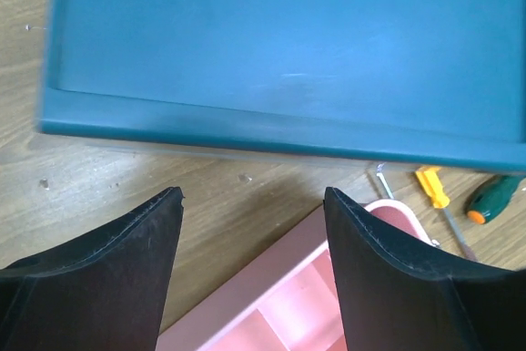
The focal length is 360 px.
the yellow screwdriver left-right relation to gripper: right
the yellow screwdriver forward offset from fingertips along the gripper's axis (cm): 12
